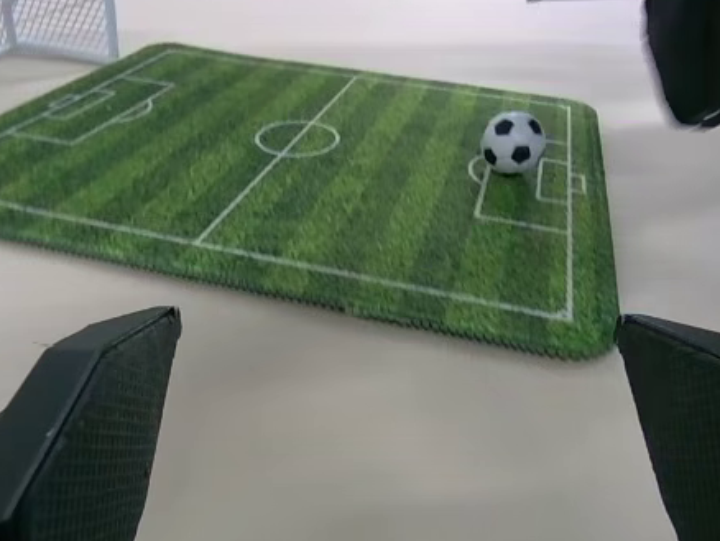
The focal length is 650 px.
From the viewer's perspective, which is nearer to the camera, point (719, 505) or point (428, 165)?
point (719, 505)

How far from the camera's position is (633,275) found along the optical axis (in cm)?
18.9

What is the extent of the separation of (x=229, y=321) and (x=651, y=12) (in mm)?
169

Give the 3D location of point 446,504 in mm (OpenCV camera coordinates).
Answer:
(16, 44, 119)

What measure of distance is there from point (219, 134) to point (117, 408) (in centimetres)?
19.6

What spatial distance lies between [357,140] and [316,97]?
0.052 metres

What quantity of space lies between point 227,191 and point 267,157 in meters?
0.031

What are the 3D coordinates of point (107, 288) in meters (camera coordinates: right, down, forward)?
(-0.067, 0.005, 0.171)

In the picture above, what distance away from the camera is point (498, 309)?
0.555 ft

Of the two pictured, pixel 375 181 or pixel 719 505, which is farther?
pixel 375 181

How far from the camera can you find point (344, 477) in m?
0.123

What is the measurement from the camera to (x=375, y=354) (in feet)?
0.508

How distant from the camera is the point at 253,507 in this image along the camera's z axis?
116 mm

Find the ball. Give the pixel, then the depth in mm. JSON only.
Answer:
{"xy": [513, 143], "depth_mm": 236}

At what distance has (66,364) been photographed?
0.239 feet

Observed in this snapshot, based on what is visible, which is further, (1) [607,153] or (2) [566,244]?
(1) [607,153]

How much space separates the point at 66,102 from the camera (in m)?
0.276

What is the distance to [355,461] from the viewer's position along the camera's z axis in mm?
127
